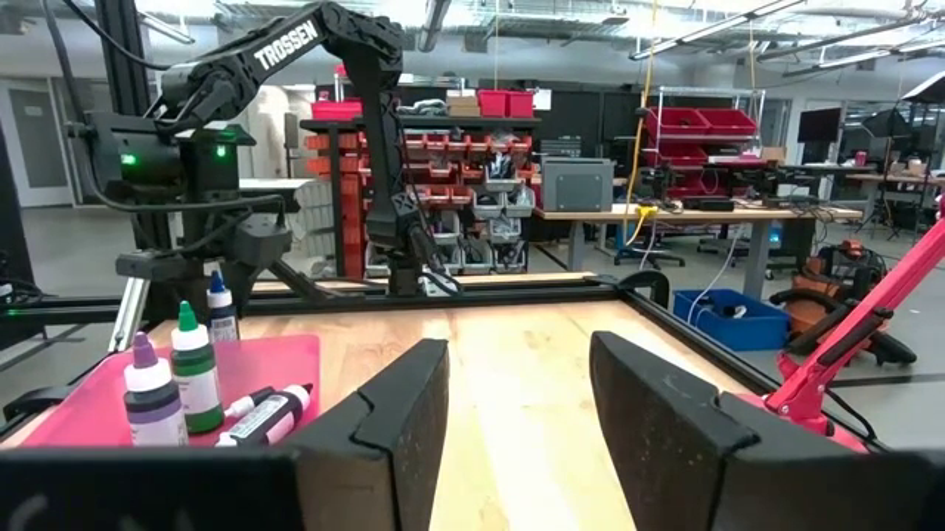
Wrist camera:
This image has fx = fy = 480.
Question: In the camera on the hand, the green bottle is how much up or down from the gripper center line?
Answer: It's 0.160m down.

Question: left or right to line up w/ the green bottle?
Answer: Pretty sure it's left.

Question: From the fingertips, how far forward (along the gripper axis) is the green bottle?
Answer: 0.261m in the pointing direction.

